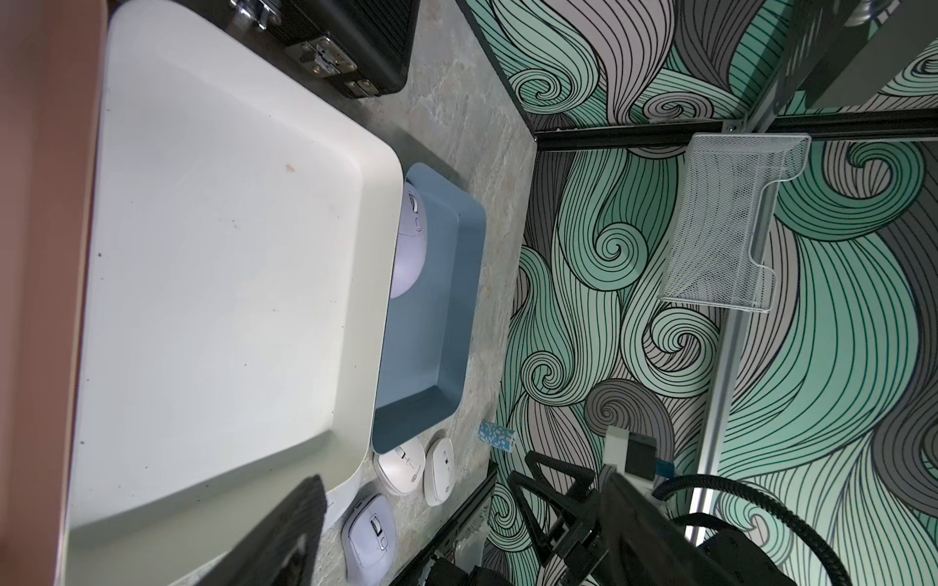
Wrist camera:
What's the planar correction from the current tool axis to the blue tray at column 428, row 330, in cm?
4.6 to the left; 14.4 down
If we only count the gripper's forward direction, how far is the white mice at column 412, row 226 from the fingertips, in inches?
10.2
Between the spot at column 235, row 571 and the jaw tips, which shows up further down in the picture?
The spot at column 235, row 571
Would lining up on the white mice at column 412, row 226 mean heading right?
No
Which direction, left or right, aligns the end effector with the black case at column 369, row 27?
left
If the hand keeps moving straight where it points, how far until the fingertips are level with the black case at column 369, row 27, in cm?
19.5
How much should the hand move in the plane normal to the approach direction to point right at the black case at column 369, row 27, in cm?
5.9 to the left; 13.8 up
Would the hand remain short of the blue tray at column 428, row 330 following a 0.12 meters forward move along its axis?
Yes
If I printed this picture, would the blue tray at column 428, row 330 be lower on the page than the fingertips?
No
